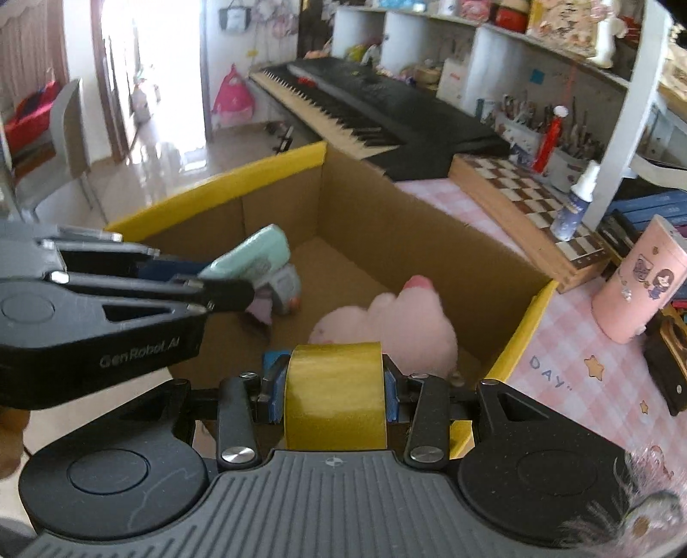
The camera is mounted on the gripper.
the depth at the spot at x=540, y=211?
398 millimetres

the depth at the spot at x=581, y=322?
320 millimetres

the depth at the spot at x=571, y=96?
529 millimetres

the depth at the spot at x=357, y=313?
233 millimetres

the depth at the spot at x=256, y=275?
188 millimetres

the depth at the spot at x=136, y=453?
50 millimetres

